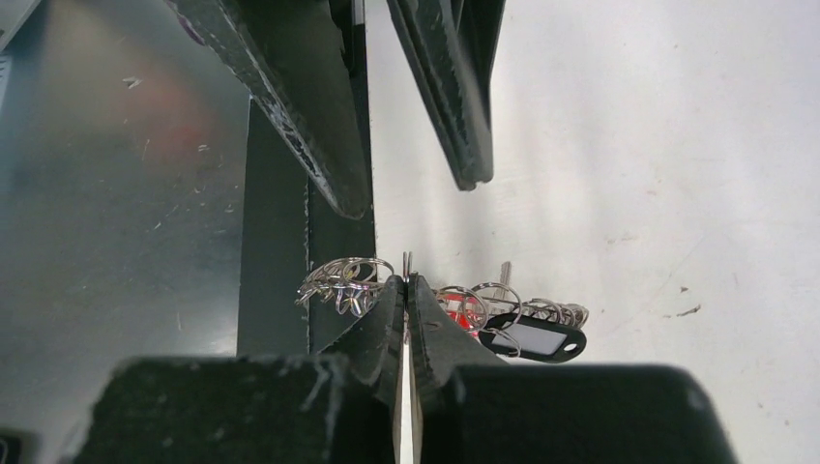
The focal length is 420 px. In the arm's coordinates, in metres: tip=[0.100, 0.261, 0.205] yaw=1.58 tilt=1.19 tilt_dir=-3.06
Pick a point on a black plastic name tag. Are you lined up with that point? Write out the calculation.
Black plastic name tag: pixel (550, 342)
Where the gripper would land if it went straight down: (454, 329)
Error right in the image ~ 0.053 m
Error up in the image ~ -0.018 m
Image right, in the arm's axes = (cos(yaw), sin(yaw)) = (cos(1.58), sin(1.58)) = (-0.009, 1.000)
Image up, in the arm's axes = (-sin(yaw), cos(yaw)) = (-1.000, -0.009)
Move = error right * image right + error up * image up = 0.053 * (-0.009, 1.000) + (-0.018) * (-1.000, -0.009) = (0.018, 0.053) m
New position = tip + move = (0.100, 0.261) + (0.018, 0.053) = (0.118, 0.314) m
Length of the move = sqrt(0.018**2 + 0.053**2) = 0.056 m
Lined up (within 0.02 m)? 0.056 >= 0.02, so no
